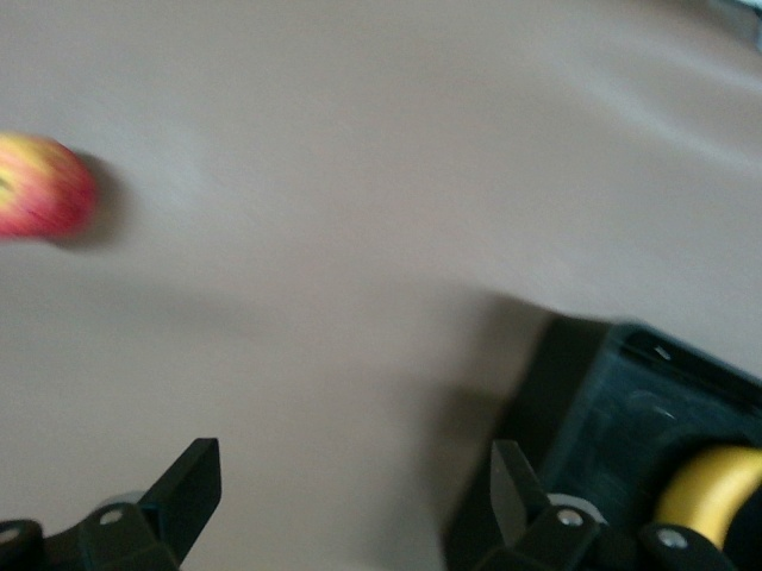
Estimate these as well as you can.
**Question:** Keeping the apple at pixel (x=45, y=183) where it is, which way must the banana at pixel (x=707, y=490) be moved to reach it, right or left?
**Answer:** left

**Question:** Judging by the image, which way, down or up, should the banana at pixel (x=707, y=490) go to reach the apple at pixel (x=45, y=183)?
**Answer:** up

